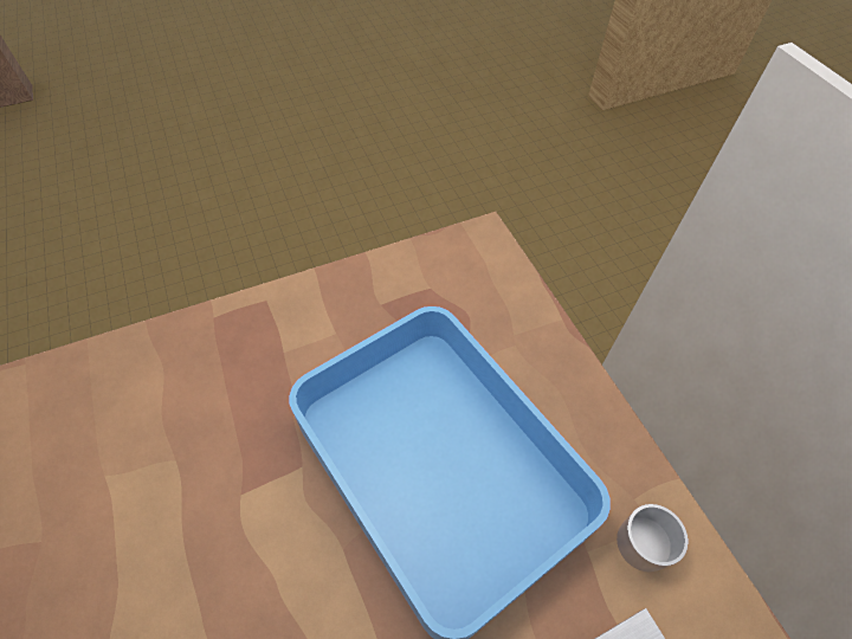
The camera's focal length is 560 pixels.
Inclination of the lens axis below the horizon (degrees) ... 56°
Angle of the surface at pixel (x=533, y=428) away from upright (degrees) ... 0°
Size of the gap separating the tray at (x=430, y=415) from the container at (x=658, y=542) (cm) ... 2 centimeters
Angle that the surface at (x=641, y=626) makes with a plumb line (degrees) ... 90°
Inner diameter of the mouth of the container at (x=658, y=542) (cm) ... 4 centimeters
